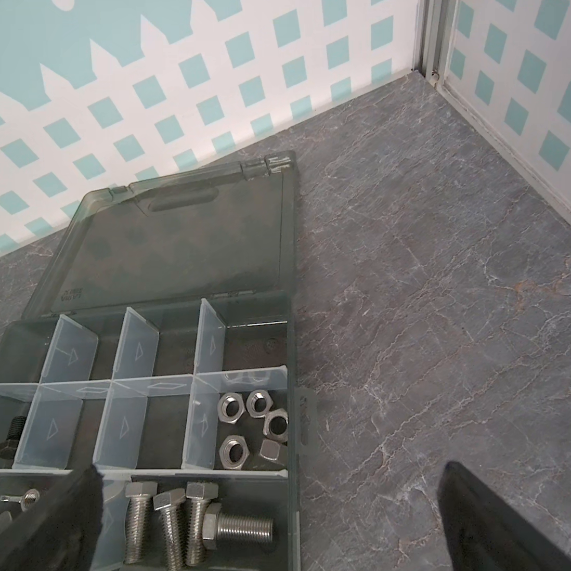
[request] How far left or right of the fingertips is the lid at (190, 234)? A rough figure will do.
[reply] 0.09 m to the left
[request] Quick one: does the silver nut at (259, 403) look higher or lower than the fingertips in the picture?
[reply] higher
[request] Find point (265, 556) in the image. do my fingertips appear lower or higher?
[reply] higher
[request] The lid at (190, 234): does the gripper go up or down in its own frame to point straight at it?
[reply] down
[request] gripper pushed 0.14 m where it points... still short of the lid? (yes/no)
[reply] yes
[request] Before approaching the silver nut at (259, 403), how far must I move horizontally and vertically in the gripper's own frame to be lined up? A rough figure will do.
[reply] 0.01 m to the left and 0.13 m down
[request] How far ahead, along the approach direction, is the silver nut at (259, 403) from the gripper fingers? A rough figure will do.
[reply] 0.17 m
